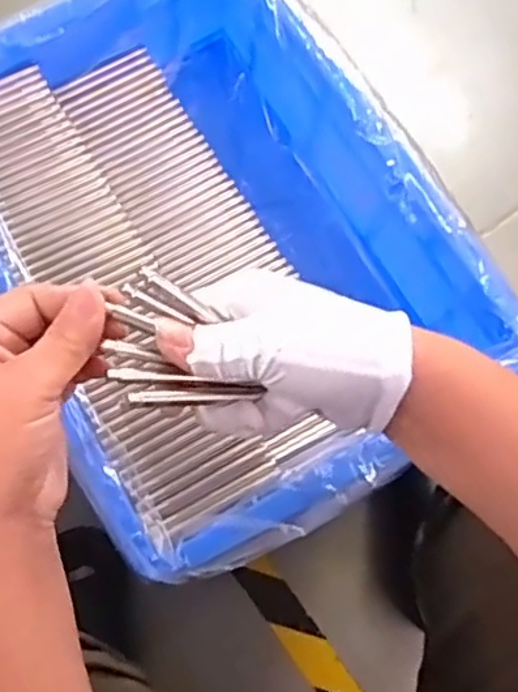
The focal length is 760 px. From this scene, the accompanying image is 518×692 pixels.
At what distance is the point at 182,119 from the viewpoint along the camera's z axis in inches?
24.52

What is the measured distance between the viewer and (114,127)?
0.608m

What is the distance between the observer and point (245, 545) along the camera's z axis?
460mm

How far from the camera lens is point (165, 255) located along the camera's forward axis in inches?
23.35

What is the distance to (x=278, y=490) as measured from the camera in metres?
0.474

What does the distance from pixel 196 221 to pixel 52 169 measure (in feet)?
0.392

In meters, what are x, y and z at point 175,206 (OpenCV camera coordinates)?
(-0.069, -0.113, 0.609)

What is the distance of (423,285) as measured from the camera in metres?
0.587

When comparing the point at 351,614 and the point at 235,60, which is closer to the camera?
the point at 235,60

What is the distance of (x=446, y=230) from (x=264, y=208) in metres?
0.168

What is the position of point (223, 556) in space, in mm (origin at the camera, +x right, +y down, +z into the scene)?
(-22, 127, 456)

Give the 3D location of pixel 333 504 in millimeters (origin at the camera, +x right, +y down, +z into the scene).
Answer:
(45, 98, 474)

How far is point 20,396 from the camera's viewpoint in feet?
1.064

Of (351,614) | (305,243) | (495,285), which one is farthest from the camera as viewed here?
(351,614)

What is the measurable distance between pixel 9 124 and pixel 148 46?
0.486 ft

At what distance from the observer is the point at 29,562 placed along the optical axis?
0.326m

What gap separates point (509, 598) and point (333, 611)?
42.8cm

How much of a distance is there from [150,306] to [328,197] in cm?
32.9

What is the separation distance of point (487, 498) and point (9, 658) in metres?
0.232

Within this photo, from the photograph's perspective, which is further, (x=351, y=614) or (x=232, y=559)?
(x=351, y=614)

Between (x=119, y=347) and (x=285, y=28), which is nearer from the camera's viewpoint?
(x=119, y=347)

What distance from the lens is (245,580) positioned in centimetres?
84.2

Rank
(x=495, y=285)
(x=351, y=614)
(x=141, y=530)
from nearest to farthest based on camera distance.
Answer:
(x=141, y=530), (x=495, y=285), (x=351, y=614)
